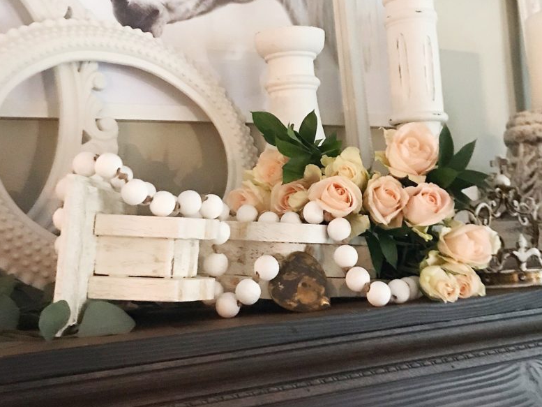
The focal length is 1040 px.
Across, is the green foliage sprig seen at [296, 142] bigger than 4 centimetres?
Yes.

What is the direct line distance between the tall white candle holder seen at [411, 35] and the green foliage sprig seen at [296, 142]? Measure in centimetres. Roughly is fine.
~27 centimetres.

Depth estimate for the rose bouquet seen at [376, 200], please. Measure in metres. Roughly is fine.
~1.19 metres.

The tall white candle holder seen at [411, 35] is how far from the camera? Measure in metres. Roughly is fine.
~1.43 metres.

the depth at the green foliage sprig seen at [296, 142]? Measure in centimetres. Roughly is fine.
~125 centimetres.

